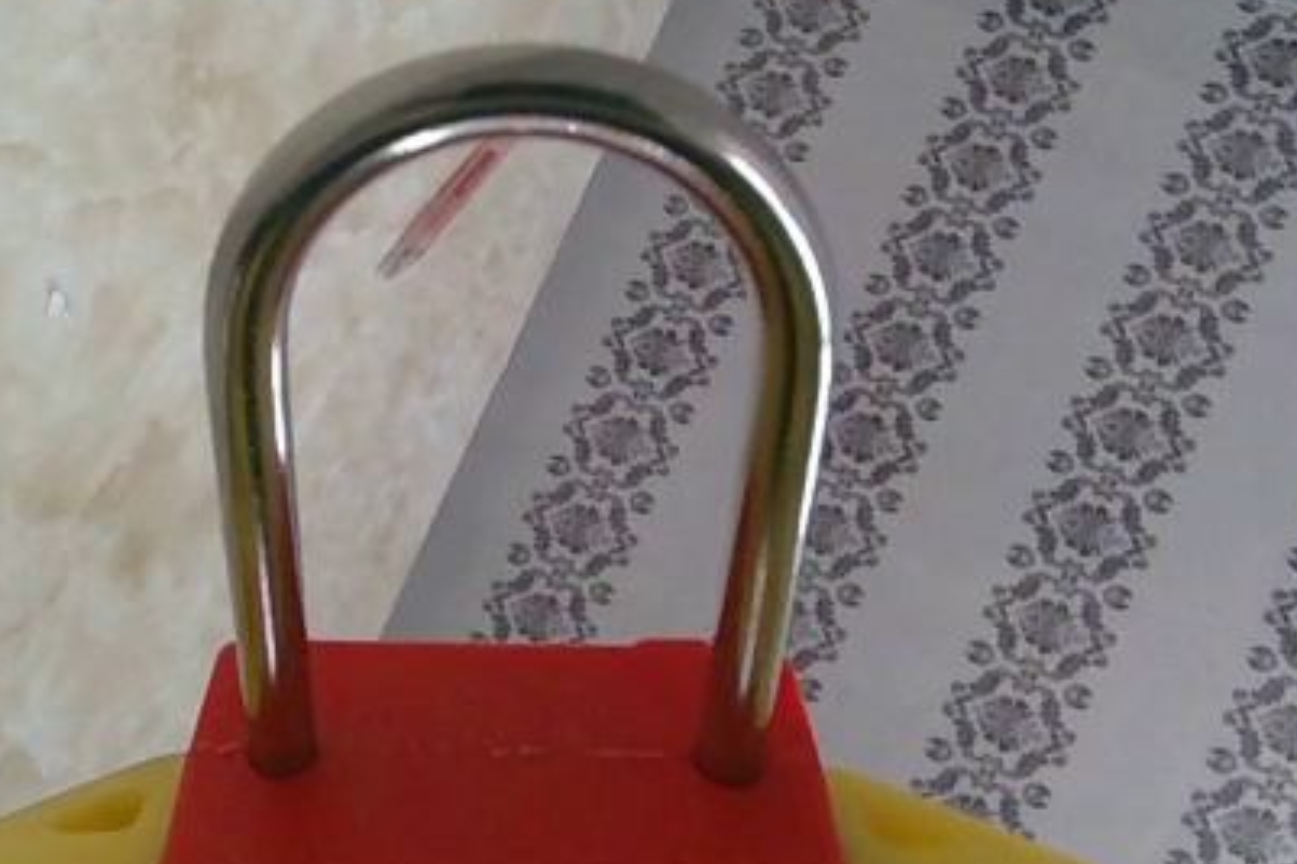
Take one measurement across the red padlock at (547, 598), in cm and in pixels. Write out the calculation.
Real size ~ 3.2 cm
Opposite edges: (234, 598), (790, 598)
Apparent size = 790 - 234 = 556 px
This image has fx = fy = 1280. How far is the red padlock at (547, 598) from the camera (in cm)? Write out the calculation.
Depth = focal length * real size / apparent size = 1280 * 3.2 / 556 = 7.4 cm
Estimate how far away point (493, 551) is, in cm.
78.5
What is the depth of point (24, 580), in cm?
35.0
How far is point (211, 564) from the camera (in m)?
0.467
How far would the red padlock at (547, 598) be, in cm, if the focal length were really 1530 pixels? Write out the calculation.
Depth = focal length * real size / apparent size = 1530 * 3.2 / 556 = 8.8 cm
